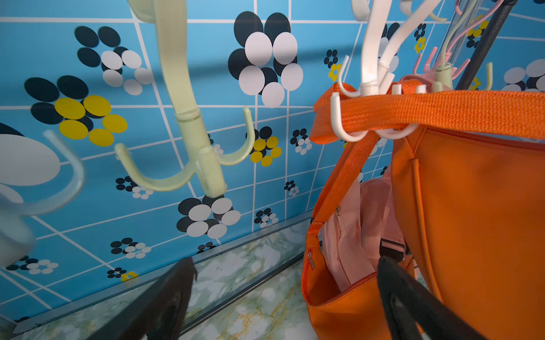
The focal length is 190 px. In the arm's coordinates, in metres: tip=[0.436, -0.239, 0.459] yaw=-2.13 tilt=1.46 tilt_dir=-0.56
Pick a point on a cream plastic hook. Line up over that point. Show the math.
Cream plastic hook: pixel (165, 13)
Going straight down, the gripper lands: below the picture
Gap right in the picture ≈ -0.053 m
Gap up in the picture ≈ 0.048 m
Picture right, in the arm's axes = (cos(yaw), sin(yaw)) = (cos(-2.13), sin(-2.13)) = (-0.531, -0.848)
Picture up, in the arm's axes = (-sin(yaw), cos(yaw)) = (0.848, -0.531)
Move = gap right × picture right + gap up × picture up = -0.053 × (-0.531, -0.848) + 0.048 × (0.848, -0.531) = (0.069, 0.019) m
New position = tip + move = (0.436, -0.239) + (0.069, 0.019) = (0.505, -0.220) m
Length of the move = √(0.069² + 0.019²) = 0.072 m
Lined up already (within 0.02 m)? 0.072 ≥ 0.02, so no
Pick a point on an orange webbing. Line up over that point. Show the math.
Orange webbing: pixel (498, 112)
Going straight down, the gripper lands: below the picture
Gap right in the picture ≈ 0.123 m
Gap up in the picture ≈ 0.052 m
Picture right, in the arm's axes = (cos(yaw), sin(yaw)) = (cos(-2.13), sin(-2.13)) = (-0.531, -0.848)
Picture up, in the arm's axes = (-sin(yaw), cos(yaw)) = (0.848, -0.531)
Move = gap right × picture right + gap up × picture up = 0.123 × (-0.531, -0.848) + 0.052 × (0.848, -0.531) = (-0.021, -0.132) m
New position = tip + move = (0.436, -0.239) + (-0.021, -0.132) = (0.415, -0.371) m
Length of the move = √((-0.021)² + (-0.132)²) = 0.134 m
Lined up already (within 0.02 m)? 0.134 ≥ 0.02, so no
